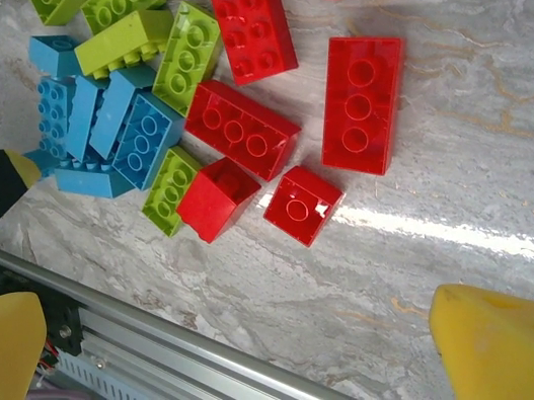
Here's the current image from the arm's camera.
Suppose the image is cut in two down the middle and only the left piece is saved. Is the blue lego at pixel (155,127) in the saved piece? Return JSON.
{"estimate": "yes"}
A puck slides from the blue lego at pixel (155,127) horizontally toward the right border of the image. Will it go over the image's central vertical line? Return JSON.
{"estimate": "yes"}
